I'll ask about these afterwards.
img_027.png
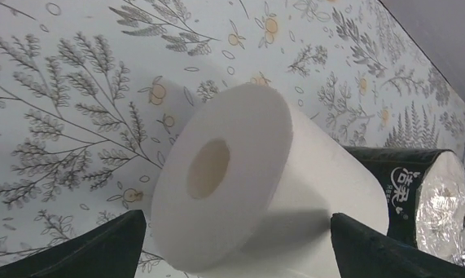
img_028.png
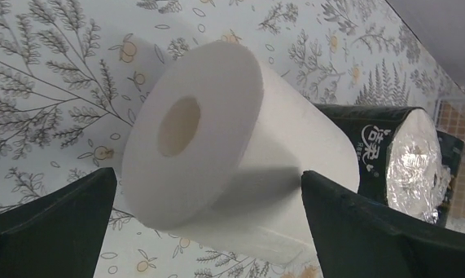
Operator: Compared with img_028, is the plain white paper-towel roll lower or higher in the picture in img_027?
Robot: lower
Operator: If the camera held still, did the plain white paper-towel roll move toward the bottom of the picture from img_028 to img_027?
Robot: yes
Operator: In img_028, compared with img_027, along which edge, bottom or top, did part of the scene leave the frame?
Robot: top
